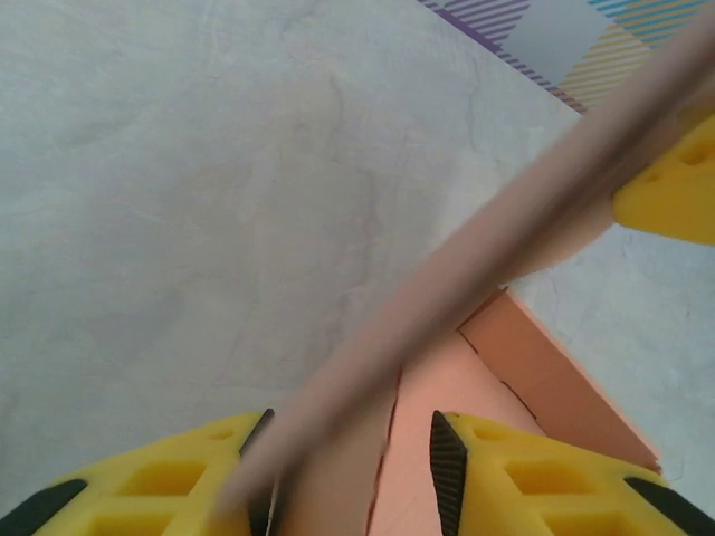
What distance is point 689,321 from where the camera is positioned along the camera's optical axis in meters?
0.348

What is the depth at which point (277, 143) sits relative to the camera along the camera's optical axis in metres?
0.265

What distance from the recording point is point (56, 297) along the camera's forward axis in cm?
16.7

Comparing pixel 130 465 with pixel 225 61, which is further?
pixel 225 61

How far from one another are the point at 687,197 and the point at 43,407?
0.221 meters

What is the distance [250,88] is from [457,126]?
176mm

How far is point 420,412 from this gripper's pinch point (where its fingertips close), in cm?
11.8

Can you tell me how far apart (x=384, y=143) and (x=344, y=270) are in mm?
123

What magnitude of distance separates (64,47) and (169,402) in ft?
0.679

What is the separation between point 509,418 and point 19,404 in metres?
0.204

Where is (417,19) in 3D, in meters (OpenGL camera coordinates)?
(0.070, 0.265, -0.461)

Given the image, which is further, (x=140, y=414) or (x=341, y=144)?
(x=341, y=144)

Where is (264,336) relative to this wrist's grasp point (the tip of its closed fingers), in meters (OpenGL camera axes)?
(-0.039, 0.006, -0.100)

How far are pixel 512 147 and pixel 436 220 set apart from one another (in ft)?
0.504

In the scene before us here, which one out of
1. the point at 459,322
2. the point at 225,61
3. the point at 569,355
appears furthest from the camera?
the point at 225,61

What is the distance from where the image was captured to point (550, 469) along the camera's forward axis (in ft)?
0.227

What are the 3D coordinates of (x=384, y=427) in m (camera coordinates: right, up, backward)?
(0.015, -0.068, -0.190)

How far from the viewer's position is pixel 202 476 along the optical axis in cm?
6.5

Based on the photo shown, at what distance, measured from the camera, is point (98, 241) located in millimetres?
186

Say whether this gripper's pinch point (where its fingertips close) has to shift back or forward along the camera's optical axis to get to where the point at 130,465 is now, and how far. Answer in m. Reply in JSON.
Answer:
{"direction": "back", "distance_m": 0.026}

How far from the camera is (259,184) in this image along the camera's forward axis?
0.241 m

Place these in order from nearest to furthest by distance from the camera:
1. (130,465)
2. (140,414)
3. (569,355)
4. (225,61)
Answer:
1. (130,465)
2. (140,414)
3. (569,355)
4. (225,61)

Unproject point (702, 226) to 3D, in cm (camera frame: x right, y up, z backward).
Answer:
(11.4, 1.4, -14.1)

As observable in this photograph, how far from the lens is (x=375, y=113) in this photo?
0.327m

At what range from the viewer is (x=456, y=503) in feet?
0.248

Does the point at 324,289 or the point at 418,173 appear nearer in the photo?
the point at 324,289

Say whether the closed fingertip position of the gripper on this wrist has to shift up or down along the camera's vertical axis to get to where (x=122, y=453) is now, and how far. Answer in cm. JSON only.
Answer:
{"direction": "down", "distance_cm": 2.8}
